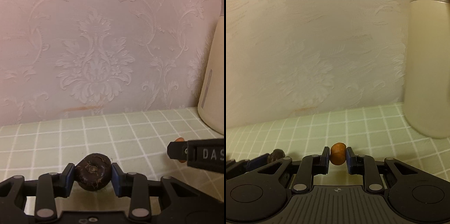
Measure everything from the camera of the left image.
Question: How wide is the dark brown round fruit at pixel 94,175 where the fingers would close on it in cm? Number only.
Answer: 3.6

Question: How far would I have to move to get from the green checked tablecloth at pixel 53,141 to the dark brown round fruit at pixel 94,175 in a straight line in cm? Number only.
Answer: 11.7

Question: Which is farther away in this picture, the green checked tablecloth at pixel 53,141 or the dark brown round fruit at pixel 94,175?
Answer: green checked tablecloth

